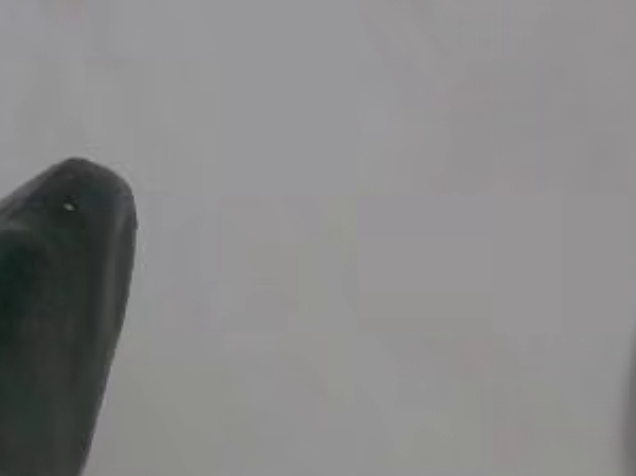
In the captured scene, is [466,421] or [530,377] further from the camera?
[466,421]

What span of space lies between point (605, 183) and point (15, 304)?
0.078 m

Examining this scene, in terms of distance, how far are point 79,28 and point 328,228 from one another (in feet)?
0.272

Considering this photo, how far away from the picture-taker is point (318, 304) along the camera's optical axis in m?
0.192

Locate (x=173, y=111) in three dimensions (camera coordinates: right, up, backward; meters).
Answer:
(-0.032, 0.028, -0.192)

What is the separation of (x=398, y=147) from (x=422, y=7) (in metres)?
0.028

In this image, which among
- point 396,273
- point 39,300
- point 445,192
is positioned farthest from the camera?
point 396,273

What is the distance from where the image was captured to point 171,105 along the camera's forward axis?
0.192 metres

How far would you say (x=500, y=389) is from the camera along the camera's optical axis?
157mm

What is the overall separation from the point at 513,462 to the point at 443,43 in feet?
0.280

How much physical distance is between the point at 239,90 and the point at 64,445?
0.099 meters

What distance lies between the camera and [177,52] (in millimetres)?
178

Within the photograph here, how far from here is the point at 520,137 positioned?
122 mm

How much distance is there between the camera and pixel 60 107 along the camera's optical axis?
23.7 centimetres

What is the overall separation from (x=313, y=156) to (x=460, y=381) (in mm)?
51

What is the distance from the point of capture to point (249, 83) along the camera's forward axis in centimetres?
16.4

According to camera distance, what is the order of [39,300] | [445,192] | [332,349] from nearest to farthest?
1. [39,300]
2. [445,192]
3. [332,349]

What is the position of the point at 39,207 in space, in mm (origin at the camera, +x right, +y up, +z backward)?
(-26, 3, -83)

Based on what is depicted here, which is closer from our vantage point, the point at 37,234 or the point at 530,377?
the point at 37,234

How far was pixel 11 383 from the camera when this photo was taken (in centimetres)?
6.9

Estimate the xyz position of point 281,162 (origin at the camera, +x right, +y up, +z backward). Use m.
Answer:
(-0.007, 0.015, -0.171)

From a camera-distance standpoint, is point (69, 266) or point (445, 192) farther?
point (445, 192)

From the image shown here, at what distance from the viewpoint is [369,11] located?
0.130 meters
